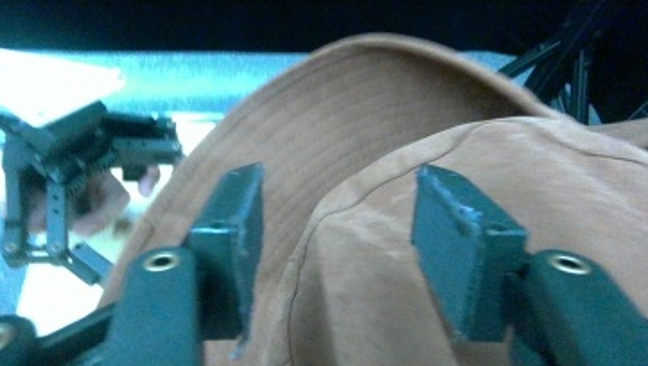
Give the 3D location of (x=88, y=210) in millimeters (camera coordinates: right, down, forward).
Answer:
(-162, 19, 258)

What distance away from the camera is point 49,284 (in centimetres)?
33.5

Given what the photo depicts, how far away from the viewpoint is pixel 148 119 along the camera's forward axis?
0.939ft

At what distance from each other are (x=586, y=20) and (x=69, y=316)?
1436mm

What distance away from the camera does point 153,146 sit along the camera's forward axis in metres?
0.279

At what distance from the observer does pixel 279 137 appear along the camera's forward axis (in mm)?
193

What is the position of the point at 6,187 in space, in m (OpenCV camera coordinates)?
(-0.192, 0.003, 0.223)

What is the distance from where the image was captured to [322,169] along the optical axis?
0.201m

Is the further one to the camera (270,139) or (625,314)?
(270,139)

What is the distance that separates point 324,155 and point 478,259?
133 millimetres

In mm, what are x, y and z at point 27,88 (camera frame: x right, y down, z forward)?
(-166, -53, 207)

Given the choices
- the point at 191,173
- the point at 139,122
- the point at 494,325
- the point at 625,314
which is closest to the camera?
the point at 625,314

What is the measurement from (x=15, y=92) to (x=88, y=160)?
62 millimetres

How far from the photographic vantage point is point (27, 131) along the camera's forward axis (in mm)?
216

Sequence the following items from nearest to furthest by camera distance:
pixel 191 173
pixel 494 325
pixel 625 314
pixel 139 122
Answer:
pixel 625 314 → pixel 494 325 → pixel 191 173 → pixel 139 122

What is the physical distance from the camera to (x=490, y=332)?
7.8 cm

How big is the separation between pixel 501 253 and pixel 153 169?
26.5 centimetres

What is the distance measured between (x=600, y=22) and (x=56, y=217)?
1.454m

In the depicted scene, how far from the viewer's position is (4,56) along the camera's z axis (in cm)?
20.6

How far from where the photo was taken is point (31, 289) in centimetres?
33.0

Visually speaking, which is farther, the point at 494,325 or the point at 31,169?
the point at 31,169

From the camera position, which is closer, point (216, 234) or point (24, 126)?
point (216, 234)

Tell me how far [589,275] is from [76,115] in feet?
0.888
